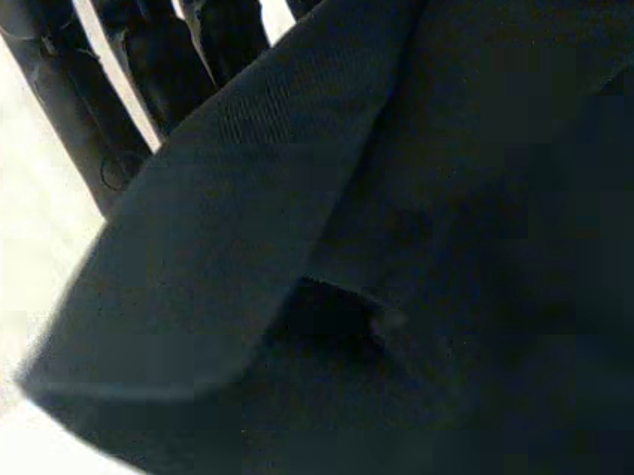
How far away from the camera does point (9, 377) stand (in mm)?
531

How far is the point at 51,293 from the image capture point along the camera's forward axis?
550 mm

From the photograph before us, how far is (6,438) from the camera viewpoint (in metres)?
0.460

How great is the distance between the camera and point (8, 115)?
0.517 m

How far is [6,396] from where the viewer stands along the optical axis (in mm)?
530

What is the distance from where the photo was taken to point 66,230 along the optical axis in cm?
55.4

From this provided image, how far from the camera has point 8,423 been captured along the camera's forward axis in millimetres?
487

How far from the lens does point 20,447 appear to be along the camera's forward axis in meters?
0.436
